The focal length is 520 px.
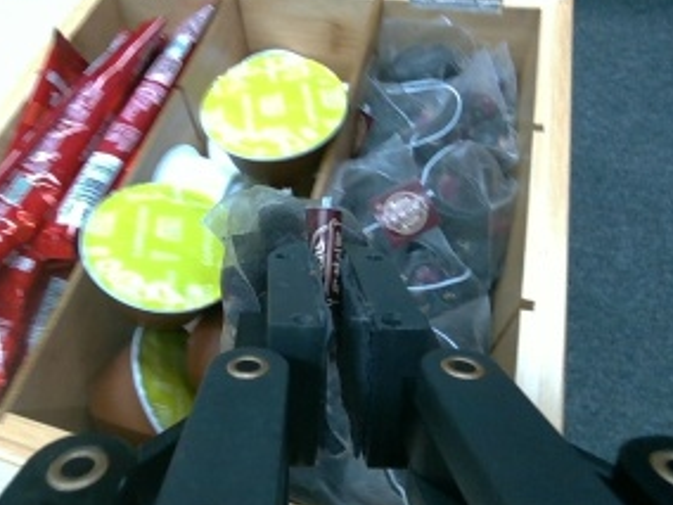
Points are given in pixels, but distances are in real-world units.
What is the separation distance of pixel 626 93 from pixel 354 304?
4.028ft

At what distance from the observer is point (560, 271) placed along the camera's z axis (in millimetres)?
160

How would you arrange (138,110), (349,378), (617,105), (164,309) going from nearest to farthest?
(349,378), (164,309), (138,110), (617,105)

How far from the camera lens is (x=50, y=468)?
0.05 metres

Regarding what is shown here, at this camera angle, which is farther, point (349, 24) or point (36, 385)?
point (349, 24)

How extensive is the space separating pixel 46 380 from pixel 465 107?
0.609 feet

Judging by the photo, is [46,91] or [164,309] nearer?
[164,309]

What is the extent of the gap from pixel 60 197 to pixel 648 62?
1.29 m

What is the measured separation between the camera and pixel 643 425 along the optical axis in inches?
31.35

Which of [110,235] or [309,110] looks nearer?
[110,235]

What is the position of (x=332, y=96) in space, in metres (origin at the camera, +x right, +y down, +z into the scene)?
(-0.002, -0.056, 0.187)

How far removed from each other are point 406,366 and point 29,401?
12.9 cm

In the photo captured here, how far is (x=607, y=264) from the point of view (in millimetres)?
922

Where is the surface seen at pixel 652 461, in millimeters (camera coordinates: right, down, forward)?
(34, 23, 61)

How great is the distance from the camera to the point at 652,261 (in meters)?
0.92

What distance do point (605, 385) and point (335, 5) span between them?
77.5 centimetres

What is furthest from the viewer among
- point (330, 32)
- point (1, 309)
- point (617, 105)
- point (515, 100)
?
point (617, 105)

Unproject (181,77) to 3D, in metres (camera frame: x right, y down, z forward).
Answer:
(-0.068, -0.077, 0.219)

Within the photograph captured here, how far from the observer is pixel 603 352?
847mm

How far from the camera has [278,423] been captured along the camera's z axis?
0.198 feet

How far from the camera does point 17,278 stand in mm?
180

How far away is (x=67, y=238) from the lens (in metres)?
0.17

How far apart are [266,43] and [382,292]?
0.21 metres
